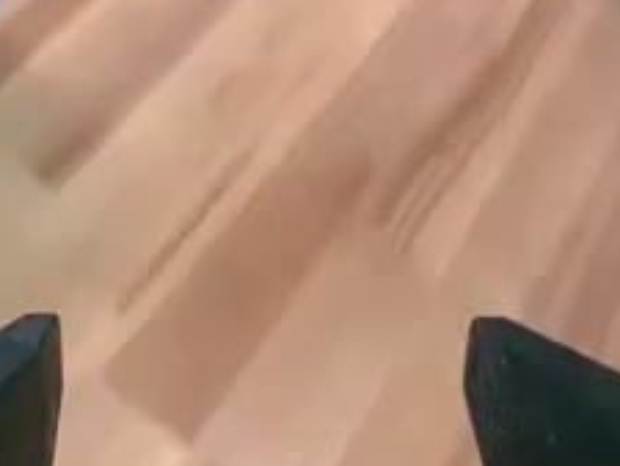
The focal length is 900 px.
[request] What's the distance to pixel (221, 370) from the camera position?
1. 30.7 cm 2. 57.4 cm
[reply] 1
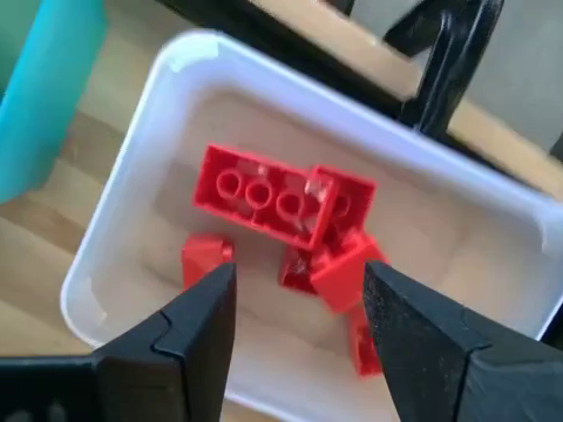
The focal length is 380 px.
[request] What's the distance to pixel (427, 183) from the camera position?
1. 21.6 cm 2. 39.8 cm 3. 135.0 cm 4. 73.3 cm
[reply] 1
